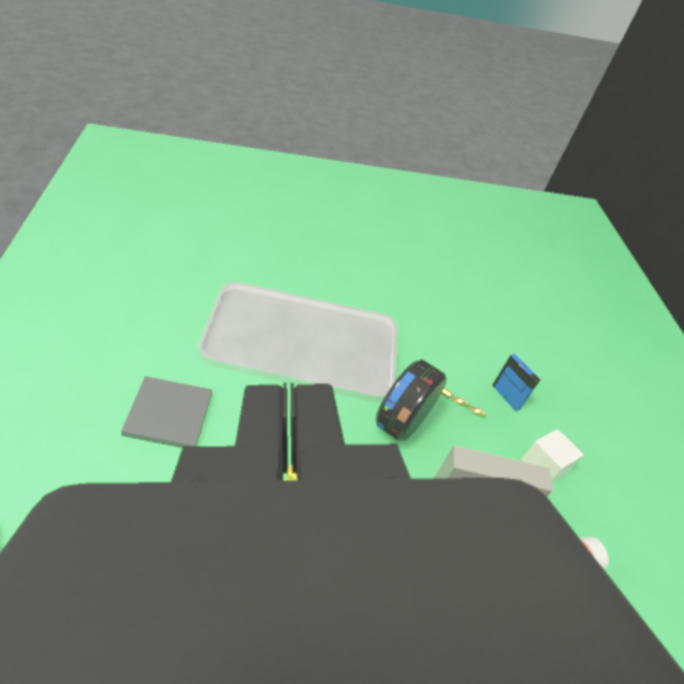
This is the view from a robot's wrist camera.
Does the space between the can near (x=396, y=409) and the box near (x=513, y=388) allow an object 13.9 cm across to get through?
Nope.
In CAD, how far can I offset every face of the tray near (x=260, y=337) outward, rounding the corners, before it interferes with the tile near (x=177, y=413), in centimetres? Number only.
3.9
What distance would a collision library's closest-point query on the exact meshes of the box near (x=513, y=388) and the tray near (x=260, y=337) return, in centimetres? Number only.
11.9
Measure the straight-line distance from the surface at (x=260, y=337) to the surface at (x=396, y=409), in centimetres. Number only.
20.1
